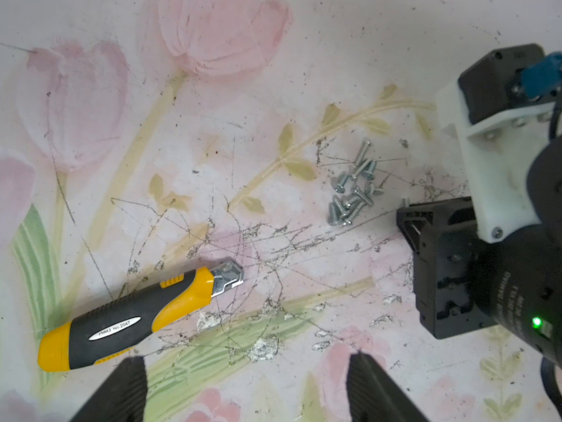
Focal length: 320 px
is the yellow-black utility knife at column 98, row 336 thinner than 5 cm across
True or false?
True
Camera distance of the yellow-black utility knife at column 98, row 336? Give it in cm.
23.6 cm or so.
